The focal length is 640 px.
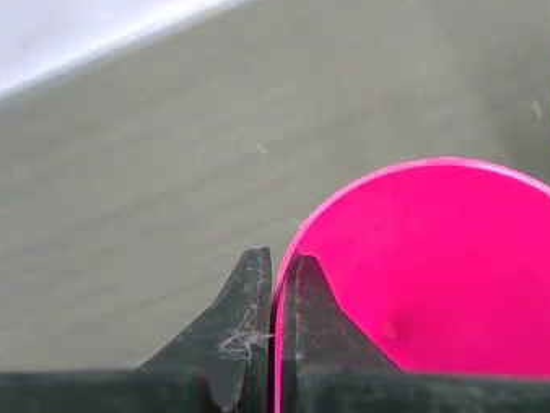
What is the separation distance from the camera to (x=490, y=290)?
16.2 centimetres

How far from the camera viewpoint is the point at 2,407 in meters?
0.033

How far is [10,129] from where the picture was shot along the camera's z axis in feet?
1.929

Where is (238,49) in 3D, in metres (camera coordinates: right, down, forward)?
(-0.031, -0.134, 0.542)

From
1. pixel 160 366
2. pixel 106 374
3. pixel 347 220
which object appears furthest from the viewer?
pixel 347 220

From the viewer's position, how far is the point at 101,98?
56.8 cm

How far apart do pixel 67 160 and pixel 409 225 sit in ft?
1.469

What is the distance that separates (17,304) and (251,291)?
44.6 centimetres

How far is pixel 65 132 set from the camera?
565mm

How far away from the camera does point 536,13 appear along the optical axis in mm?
467

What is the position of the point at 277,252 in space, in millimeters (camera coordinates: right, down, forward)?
(2, 33, 456)

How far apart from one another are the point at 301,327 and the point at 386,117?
0.391 m

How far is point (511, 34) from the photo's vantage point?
46.7 centimetres

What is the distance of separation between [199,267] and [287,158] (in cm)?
10.5

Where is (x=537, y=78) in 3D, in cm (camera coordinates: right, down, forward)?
(18.6, -9.1, 44.6)

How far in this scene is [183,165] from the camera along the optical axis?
51.1cm

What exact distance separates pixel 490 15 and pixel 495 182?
14.93 inches

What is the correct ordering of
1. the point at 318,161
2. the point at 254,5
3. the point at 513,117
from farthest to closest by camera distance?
the point at 254,5
the point at 318,161
the point at 513,117

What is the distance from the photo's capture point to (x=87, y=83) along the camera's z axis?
0.582 m

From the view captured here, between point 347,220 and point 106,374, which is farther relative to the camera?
point 347,220

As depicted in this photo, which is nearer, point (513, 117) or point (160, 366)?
point (160, 366)

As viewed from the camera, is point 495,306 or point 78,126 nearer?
point 495,306

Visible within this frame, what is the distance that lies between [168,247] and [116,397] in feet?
1.500
